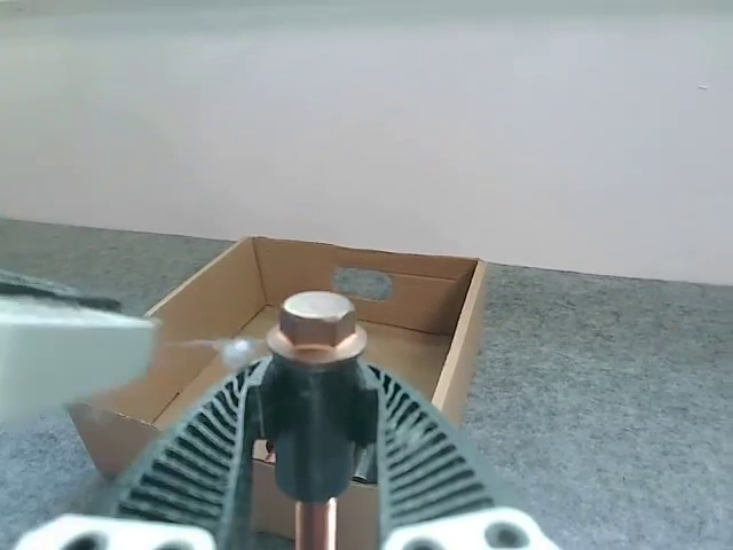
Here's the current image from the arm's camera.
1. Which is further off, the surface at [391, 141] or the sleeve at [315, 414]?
the surface at [391, 141]
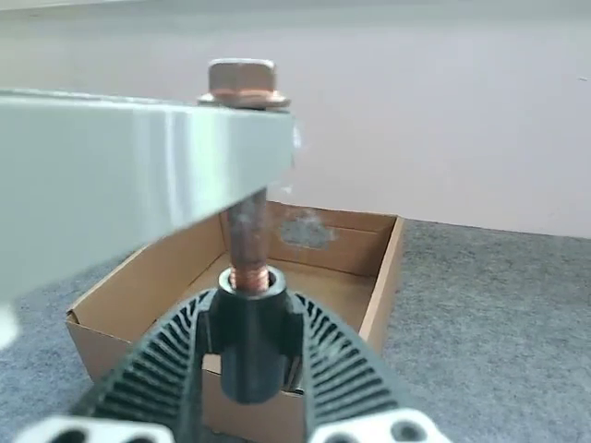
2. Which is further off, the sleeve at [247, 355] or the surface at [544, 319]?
the surface at [544, 319]
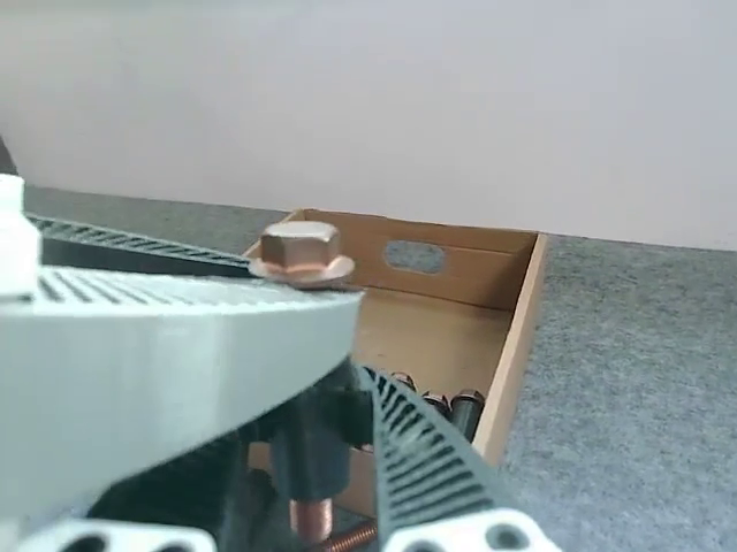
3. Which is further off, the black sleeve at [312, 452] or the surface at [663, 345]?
the surface at [663, 345]
